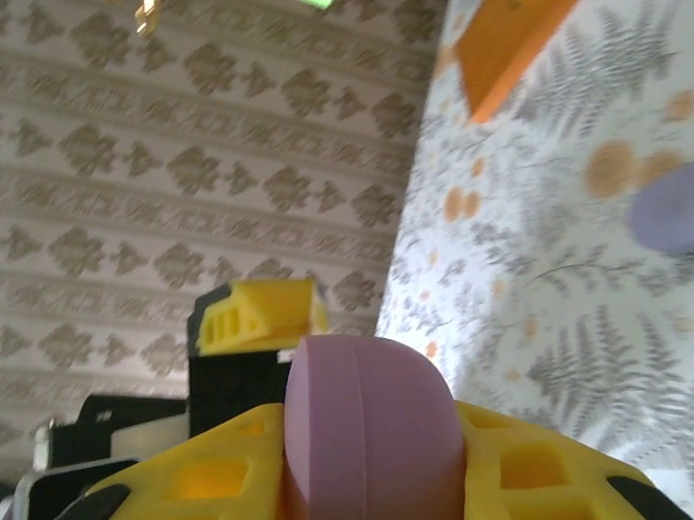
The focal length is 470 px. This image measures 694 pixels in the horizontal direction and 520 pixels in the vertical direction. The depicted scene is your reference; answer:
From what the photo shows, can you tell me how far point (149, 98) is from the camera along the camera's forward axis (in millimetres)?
628

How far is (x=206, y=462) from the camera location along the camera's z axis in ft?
0.237

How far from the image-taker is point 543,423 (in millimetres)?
334

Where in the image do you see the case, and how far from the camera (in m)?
[375, 444], 0.068 m

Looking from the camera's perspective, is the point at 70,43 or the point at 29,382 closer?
the point at 70,43

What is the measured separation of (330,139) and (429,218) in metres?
0.219

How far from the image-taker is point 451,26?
1.928ft

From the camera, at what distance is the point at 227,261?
0.703 meters

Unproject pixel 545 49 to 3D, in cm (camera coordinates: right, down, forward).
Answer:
(17.3, -18.3, 39.2)

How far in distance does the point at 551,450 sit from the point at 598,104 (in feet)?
1.072

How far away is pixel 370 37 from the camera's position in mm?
674

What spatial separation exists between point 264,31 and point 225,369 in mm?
562

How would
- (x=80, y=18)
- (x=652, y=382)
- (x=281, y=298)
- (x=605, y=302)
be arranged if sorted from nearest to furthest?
(x=281, y=298), (x=652, y=382), (x=605, y=302), (x=80, y=18)

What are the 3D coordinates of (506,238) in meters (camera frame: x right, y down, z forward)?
(0.142, -0.019, 0.409)

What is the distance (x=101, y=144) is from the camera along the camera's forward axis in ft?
2.062

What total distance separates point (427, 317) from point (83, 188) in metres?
0.490

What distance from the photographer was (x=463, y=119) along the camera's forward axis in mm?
521

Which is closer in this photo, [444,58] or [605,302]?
[605,302]
